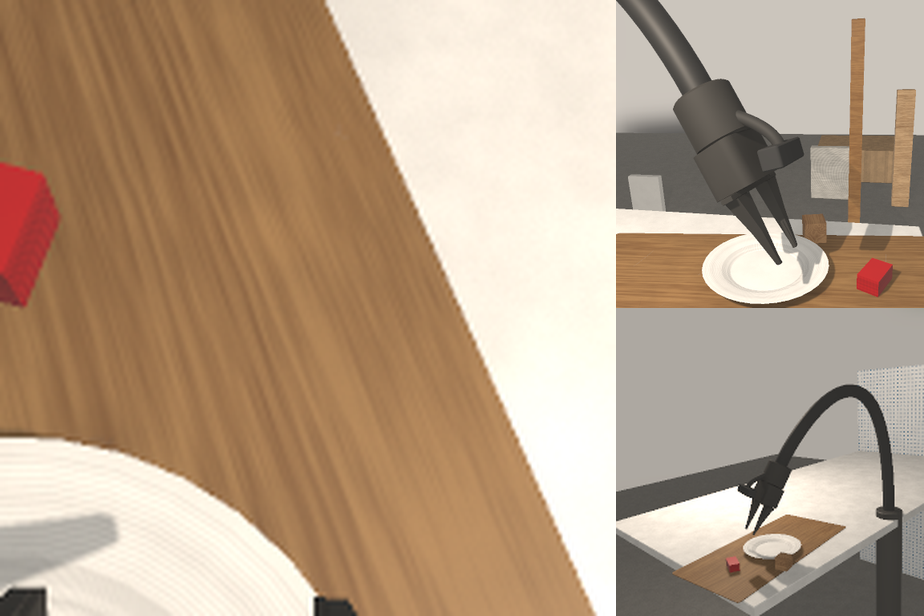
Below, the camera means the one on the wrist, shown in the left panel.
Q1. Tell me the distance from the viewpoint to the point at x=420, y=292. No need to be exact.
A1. The distance from the camera to the point at x=420, y=292 comes out to 19 cm.

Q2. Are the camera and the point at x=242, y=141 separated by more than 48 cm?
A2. Nope

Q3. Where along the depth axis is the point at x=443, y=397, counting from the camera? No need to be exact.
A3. Seen from the camera, the point at x=443, y=397 lies at a depth of 18 cm.

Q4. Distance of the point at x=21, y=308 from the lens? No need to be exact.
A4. Relative to the camera, the point at x=21, y=308 sits at a depth of 17 cm.

